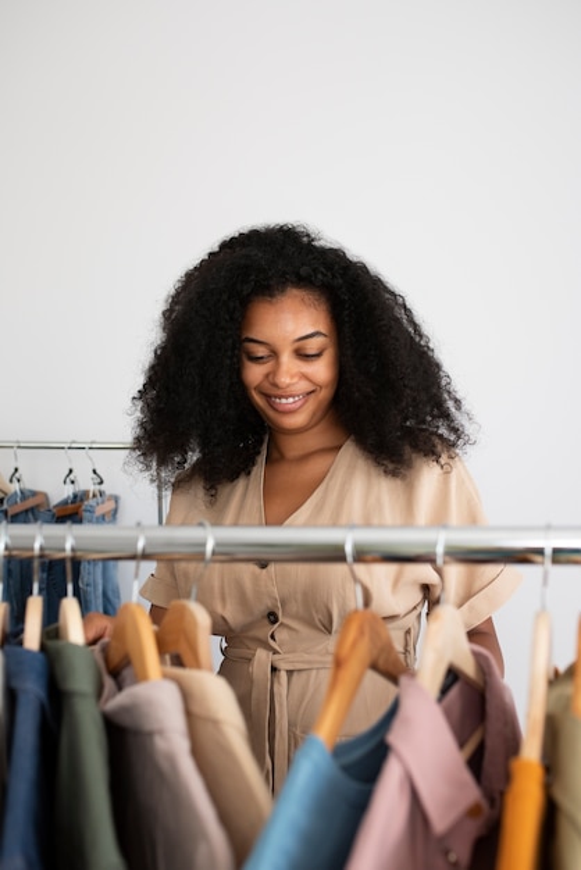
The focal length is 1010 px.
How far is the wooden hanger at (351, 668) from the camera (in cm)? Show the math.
Edges: (394, 647), (312, 732)
Real size ≈ 9.7 cm
Size in pixels = √((394 − 312)² + (732 − 647)²) = 118 px
Depth = focal length × real size ÷ size in pixels = 1010 × 9.7 ÷ 118 = 83.0 cm
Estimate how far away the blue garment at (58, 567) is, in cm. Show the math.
Edges: (62, 499), (56, 622)
Real size ≈ 29.5 cm
Size in pixels = √((62 − 56)² + (622 − 499)²) = 123 px
Depth = focal length × real size ÷ size in pixels = 1010 × 29.5 ÷ 123 = 242.2 cm
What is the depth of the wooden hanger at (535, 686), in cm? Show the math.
Edges: (546, 610), (530, 760)
Real size ≈ 11.8 cm
Size in pixels = √((546 − 530)² + (760 − 610)²) = 151 px
Depth = focal length × real size ÷ size in pixels = 1010 × 11.8 ÷ 151 = 78.9 cm
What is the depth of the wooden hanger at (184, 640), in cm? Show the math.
Edges: (185, 600), (185, 668)
Real size ≈ 6.1 cm
Size in pixels = 668 − 600 = 68 px
Depth = focal length × real size ÷ size in pixels = 1010 × 6.1 ÷ 68 = 90.6 cm
